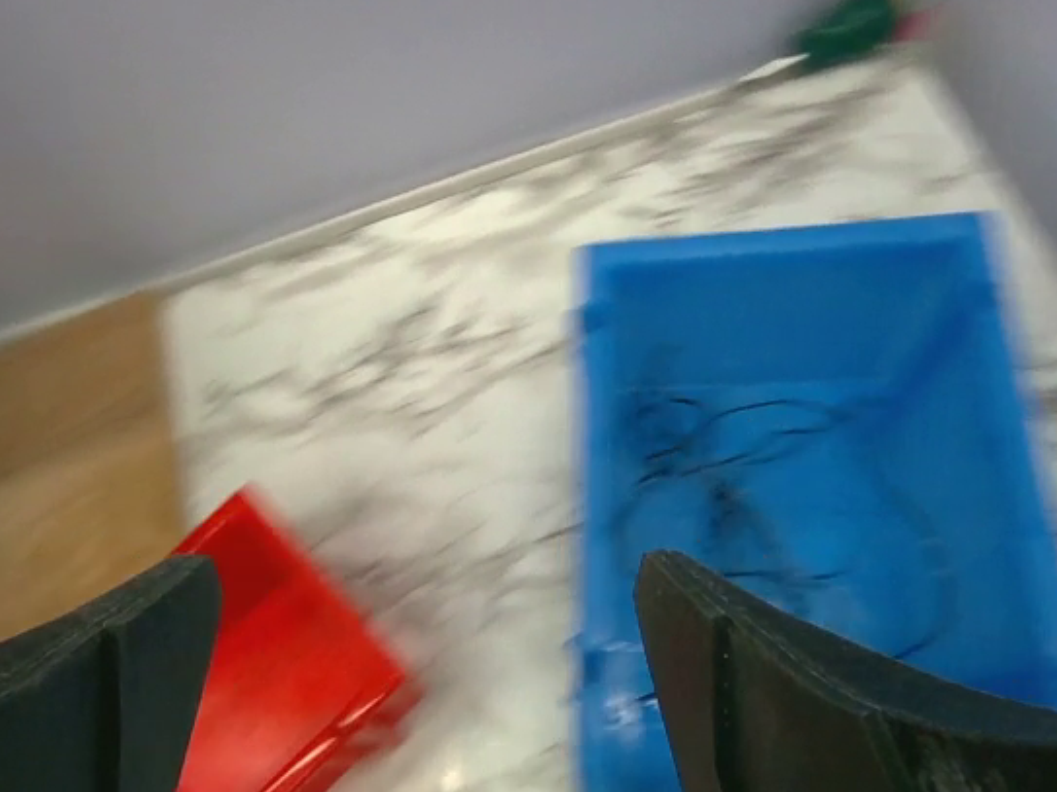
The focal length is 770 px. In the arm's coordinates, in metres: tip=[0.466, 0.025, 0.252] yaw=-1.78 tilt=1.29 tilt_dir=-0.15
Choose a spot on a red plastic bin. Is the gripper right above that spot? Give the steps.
Red plastic bin: pixel (306, 693)
Going straight down, the gripper lands at: (557, 705)
Error right in the image ~ -0.126 m
Error up in the image ~ 0.010 m
Image right, in the arm's axes = (cos(yaw), sin(yaw)) = (cos(-1.78), sin(-1.78)) = (-0.208, -0.978)
Image up, in the arm's axes = (-sin(yaw), cos(yaw)) = (0.978, -0.208)
Move = error right * image right + error up * image up = -0.126 * (-0.208, -0.978) + 0.010 * (0.978, -0.208) = (0.036, 0.121) m
Goal = tip + move = (0.466, 0.025) + (0.036, 0.121) = (0.502, 0.146) m
Distance to move = sqrt(0.036**2 + 0.121**2) = 0.126 m
Lined up (within 0.02 m)? 0.126 >= 0.02, so no
